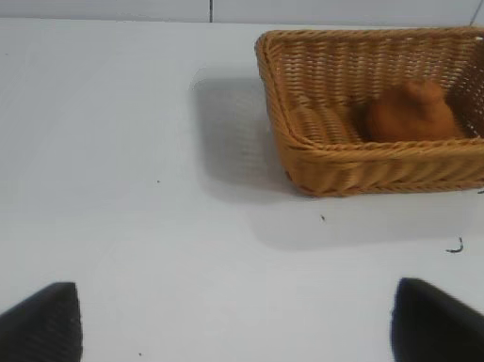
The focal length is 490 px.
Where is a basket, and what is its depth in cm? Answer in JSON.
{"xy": [387, 165], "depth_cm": 42.1}
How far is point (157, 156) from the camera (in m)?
0.502
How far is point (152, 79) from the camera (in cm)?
58.6
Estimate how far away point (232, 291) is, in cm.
40.7
